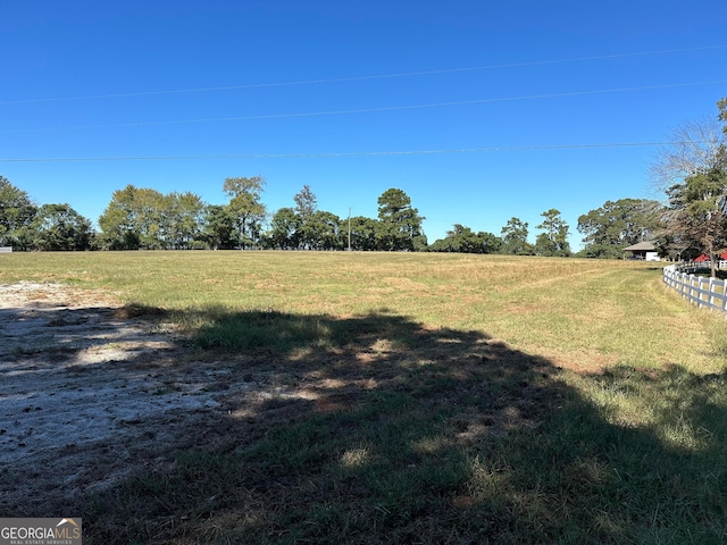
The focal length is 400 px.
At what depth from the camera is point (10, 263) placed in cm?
2567

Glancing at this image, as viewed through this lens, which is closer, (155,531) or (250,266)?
(155,531)

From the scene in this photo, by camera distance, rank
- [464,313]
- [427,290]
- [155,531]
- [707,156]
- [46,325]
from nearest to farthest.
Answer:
[155,531]
[46,325]
[464,313]
[427,290]
[707,156]

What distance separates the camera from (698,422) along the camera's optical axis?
397 cm

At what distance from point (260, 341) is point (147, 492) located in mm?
4981

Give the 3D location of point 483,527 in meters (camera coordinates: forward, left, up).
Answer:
(2.50, -0.74, -1.58)

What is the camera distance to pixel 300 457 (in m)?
3.31

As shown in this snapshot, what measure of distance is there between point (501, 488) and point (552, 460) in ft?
2.19

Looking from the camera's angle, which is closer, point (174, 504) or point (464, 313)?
point (174, 504)

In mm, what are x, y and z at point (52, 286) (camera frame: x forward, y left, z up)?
(14695, 11274, -515)

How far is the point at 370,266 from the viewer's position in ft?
114

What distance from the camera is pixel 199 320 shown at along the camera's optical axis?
9.14 meters

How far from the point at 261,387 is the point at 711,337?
9580 mm

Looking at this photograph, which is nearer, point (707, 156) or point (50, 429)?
point (50, 429)

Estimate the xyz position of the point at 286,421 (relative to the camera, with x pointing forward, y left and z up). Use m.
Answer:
(4.16, 0.79, -1.53)

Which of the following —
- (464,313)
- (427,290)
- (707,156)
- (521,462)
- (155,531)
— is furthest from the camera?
(707,156)

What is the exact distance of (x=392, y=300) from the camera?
581 inches

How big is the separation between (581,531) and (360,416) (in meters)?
2.26

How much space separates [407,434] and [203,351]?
15.0ft

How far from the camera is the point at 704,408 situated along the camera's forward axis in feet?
14.4

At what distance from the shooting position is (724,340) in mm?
8352

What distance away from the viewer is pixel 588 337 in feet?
28.3

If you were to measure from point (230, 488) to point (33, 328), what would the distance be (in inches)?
308
